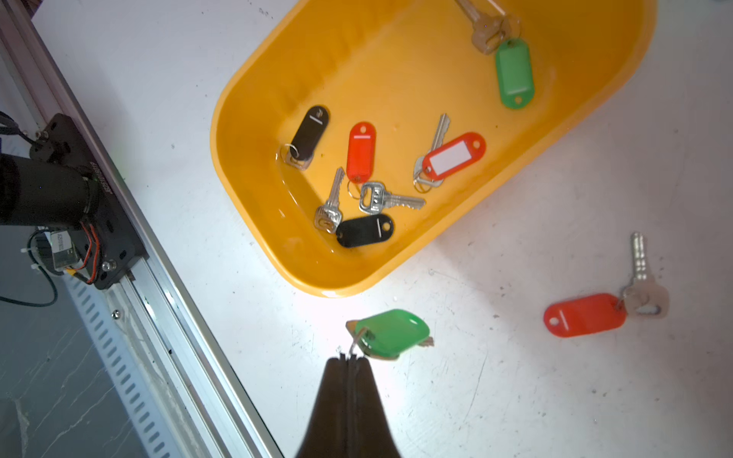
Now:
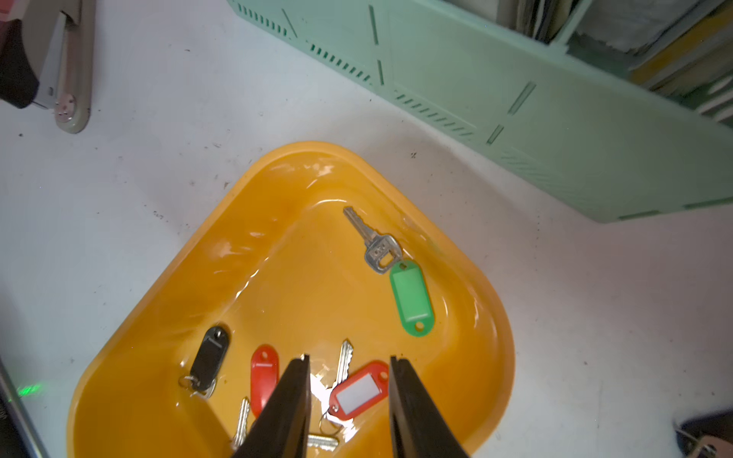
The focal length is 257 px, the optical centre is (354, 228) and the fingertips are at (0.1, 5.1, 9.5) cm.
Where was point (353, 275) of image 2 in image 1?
[459, 57]
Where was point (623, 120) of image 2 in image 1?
out of view
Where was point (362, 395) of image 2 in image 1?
[453, 160]
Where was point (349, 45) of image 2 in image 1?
out of view
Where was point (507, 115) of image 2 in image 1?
out of view
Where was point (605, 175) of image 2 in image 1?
out of view
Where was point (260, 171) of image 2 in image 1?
out of view
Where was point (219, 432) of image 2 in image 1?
[313, 199]
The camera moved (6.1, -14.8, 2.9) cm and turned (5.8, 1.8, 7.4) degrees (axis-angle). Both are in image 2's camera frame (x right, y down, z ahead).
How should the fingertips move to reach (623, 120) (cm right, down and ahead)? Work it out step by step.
Match in image 1: out of view, so can't triangulate
Depth ≈ 10.3 cm
Right of the camera ≈ 10.8 cm
Down from the camera ≈ -4.0 cm
Offset = (right, down, depth) - fingertips = (10.8, -4.0, 10.3) - (0.1, 5.1, 9.5) = (10.7, -9.1, 0.8) cm
If I closed now, would that point be between the fingertips? no
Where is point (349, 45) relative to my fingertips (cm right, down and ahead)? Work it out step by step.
Match in image 1: out of view, so can't triangulate
Depth ≈ 17.4 cm
Right of the camera ≈ -0.3 cm
Down from the camera ≈ -11.6 cm
Offset = (right, down, depth) - fingertips = (-0.3, -11.6, 17.4) - (0.1, 5.1, 9.5) = (-0.4, -16.7, 7.9) cm
If I closed now, would that point be between the fingertips? no
